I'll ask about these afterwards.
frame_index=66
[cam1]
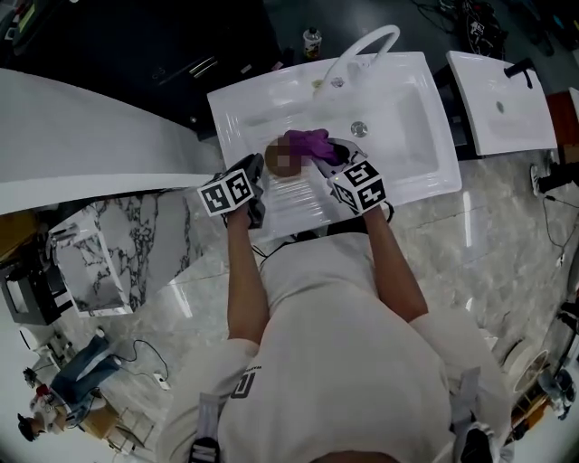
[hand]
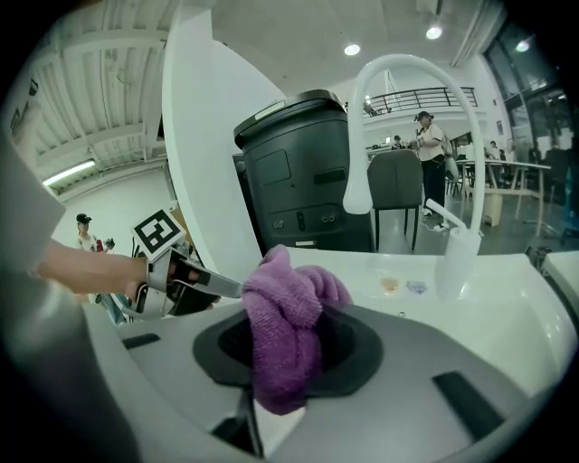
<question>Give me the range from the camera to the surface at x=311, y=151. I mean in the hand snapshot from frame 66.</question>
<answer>approx. 0.462m</answer>
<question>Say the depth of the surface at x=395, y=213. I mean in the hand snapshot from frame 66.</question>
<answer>approx. 1.606m</answer>
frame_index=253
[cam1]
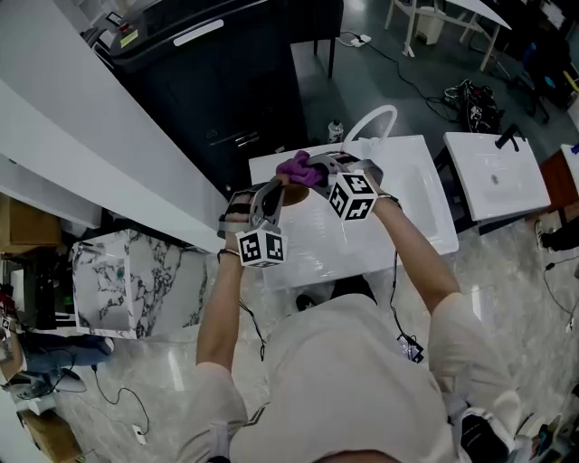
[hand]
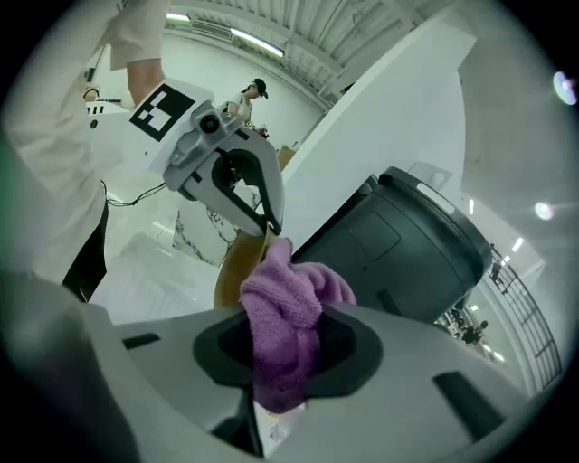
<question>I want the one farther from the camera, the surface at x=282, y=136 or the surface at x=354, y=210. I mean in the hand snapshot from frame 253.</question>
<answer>the surface at x=282, y=136</answer>
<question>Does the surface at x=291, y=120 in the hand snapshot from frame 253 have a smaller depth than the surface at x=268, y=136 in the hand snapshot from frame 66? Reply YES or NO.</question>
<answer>NO</answer>
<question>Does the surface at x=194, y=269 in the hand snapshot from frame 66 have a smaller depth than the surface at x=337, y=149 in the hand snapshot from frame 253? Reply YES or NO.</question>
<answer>YES</answer>
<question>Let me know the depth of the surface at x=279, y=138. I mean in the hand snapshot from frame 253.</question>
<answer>approx. 2.838m</answer>
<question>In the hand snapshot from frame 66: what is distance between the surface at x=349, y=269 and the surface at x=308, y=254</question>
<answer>approx. 0.129m</answer>
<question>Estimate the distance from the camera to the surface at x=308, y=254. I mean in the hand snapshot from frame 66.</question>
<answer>approx. 0.386m</answer>
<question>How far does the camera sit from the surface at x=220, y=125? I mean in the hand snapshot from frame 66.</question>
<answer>approx. 0.492m</answer>
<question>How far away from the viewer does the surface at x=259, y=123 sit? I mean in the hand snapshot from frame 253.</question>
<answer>approx. 2.638m</answer>
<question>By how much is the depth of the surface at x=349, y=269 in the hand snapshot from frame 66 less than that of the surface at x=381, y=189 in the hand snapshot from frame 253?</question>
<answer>0.170m</answer>
